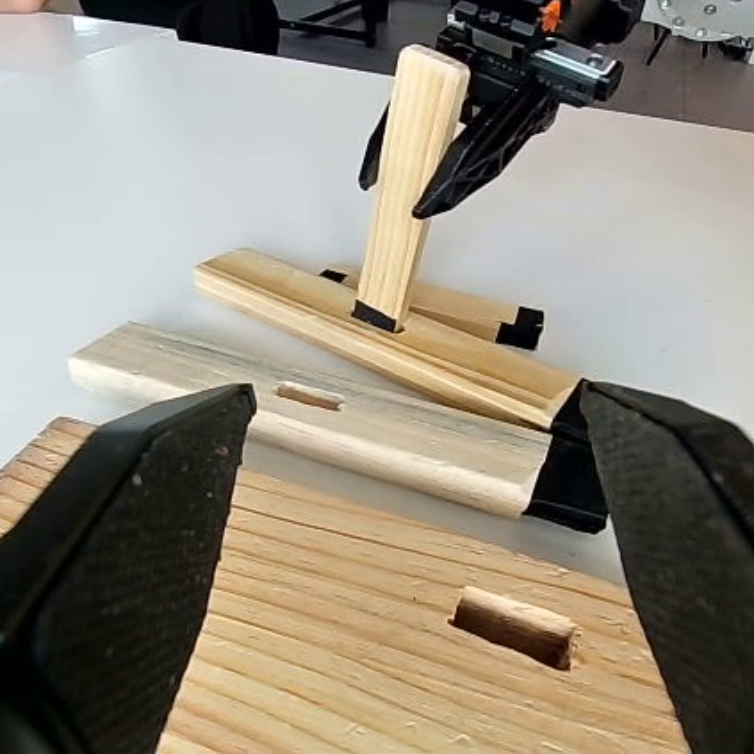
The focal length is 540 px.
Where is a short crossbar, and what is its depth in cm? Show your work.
Location: (403, 164)
Opposite edges: (379, 312), (436, 53)
Apparent size = √((436 - 379)² + (312 - 53)²) = 265 px
Real size ≈ 11.3 cm
Distance = focal length × real size / apparent size = 540 × 11.3 / 265 = 23.0 cm
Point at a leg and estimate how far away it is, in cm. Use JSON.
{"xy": [421, 359], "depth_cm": 25.5}
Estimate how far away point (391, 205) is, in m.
0.240
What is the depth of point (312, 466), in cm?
22.6
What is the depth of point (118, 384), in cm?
23.9
